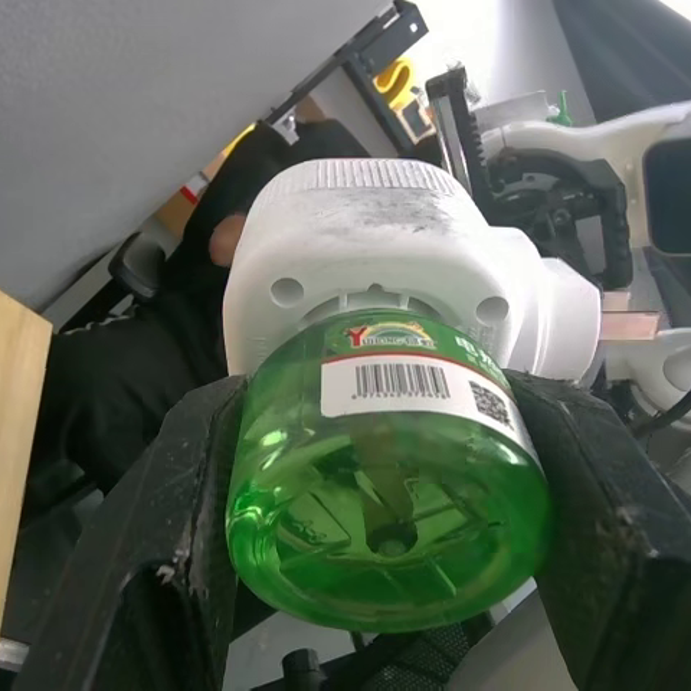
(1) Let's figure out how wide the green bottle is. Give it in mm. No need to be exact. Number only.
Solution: 38
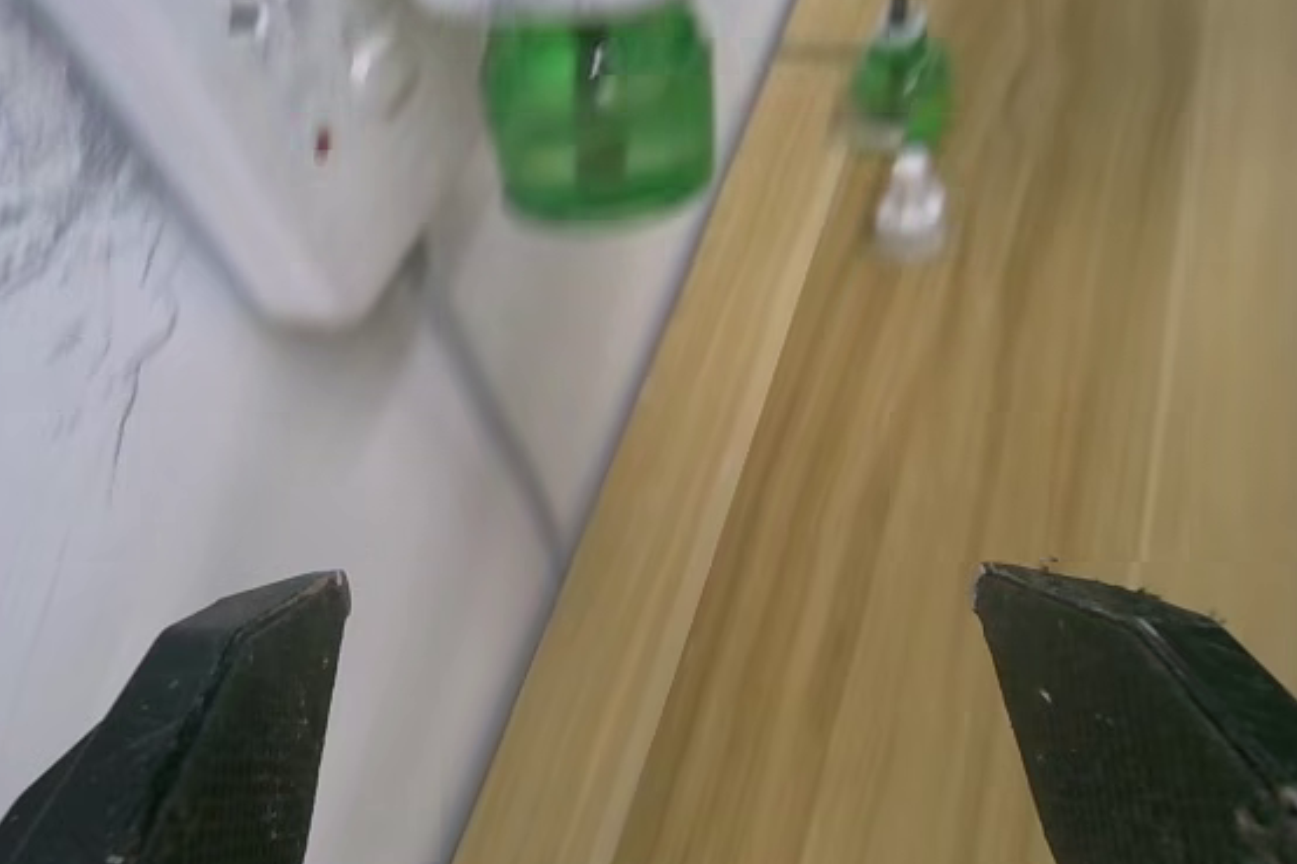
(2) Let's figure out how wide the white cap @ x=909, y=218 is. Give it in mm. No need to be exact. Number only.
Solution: 24
